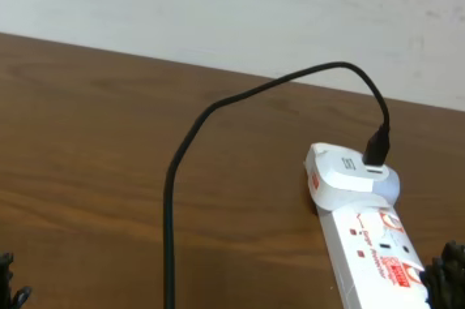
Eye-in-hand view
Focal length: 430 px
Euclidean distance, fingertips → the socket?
23.9 centimeters.
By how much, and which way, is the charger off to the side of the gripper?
Left by 3.3 centimeters.
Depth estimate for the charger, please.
32.7 centimeters.
